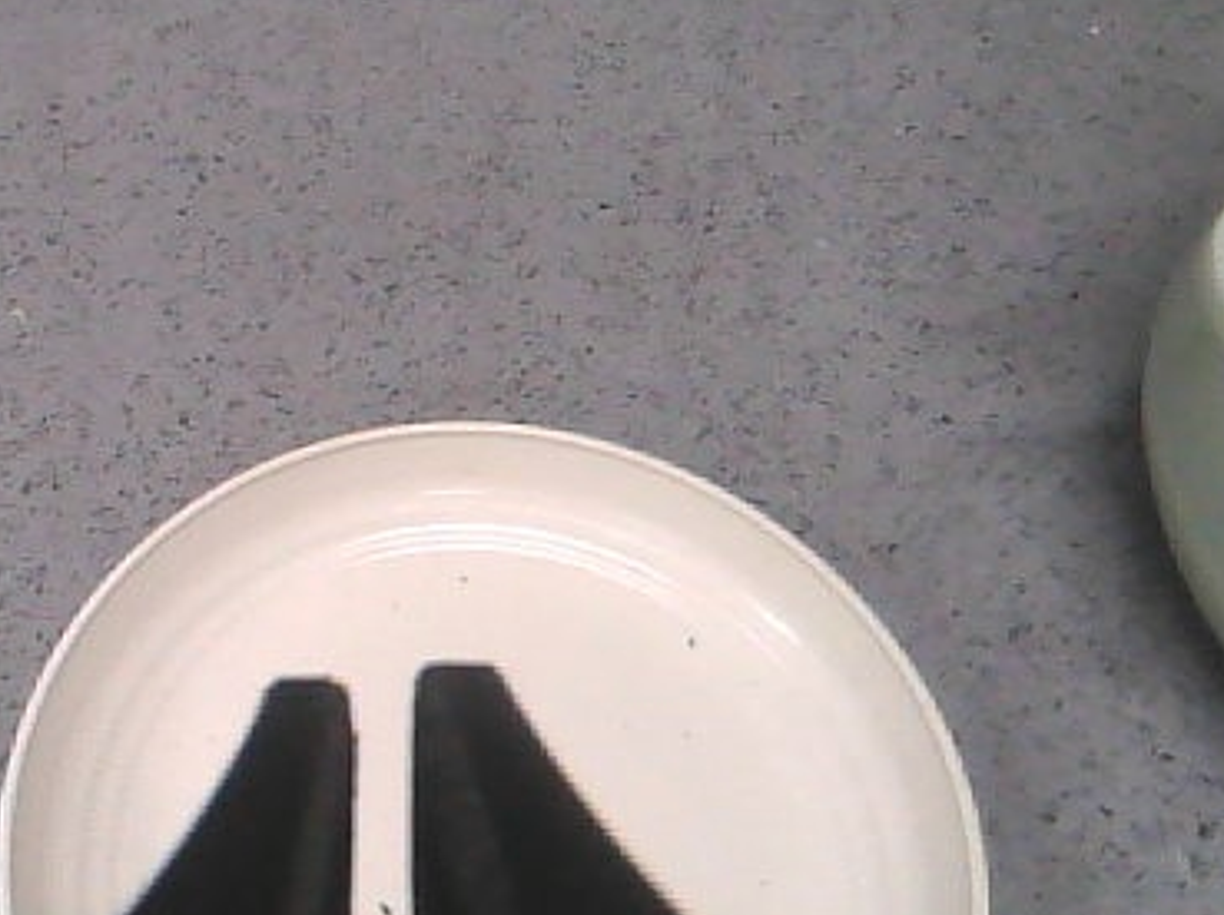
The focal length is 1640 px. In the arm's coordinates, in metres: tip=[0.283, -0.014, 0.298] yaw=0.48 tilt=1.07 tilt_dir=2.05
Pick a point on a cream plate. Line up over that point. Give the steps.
Cream plate: pixel (721, 694)
Spot straight below the gripper: (390, 776)
Error right in the picture ≈ 0.082 m
Error up in the picture ≈ 0.124 m
Picture right, in the arm's axes = (cos(yaw), sin(yaw)) = (cos(0.48), sin(0.48)) = (0.887, 0.462)
Picture up, in the arm's axes = (-sin(yaw), cos(yaw)) = (-0.462, 0.887)
Move = error right × picture right + error up × picture up = 0.082 × (0.887, 0.462) + 0.124 × (-0.462, 0.887) = (0.015, 0.148) m
Goal = tip + move = (0.283, -0.014) + (0.015, 0.148) = (0.298, 0.134) m
Length of the move = √(0.015² + 0.148²) = 0.149 m
Lined up before moving (within 0.02 m)? 0.149 ≥ 0.02, so no
